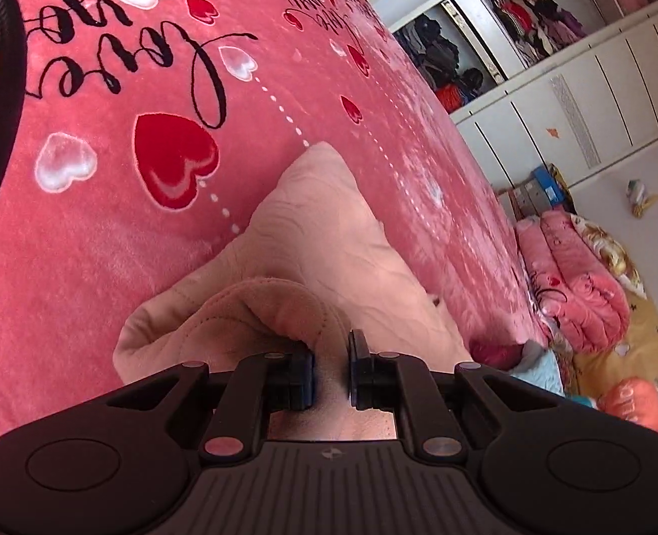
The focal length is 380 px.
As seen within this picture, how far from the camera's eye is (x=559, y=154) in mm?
2057

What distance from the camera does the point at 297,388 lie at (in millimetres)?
99

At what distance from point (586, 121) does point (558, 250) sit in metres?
1.277

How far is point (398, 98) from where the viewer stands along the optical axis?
2.250 ft

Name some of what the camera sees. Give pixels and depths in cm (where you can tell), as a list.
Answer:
- pink bed (105,241): 15.5 cm
- quilted peach garment (317,230)

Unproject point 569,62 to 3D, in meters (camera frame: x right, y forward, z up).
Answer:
(1.484, 1.695, 1.237)

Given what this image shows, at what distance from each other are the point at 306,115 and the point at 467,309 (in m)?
0.346

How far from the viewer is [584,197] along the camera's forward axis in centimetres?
205.6

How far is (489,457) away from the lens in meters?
0.056

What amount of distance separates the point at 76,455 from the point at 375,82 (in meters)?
0.669

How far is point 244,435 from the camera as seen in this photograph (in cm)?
6.6

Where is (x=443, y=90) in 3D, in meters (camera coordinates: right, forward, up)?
(0.729, 2.130, 1.125)

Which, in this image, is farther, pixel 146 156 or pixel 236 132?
pixel 236 132

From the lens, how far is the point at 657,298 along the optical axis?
1276mm

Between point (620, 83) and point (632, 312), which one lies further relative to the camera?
point (620, 83)

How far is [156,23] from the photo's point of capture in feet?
0.738

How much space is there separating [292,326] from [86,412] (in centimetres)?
7.9

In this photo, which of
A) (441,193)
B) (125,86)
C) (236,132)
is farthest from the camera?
(441,193)
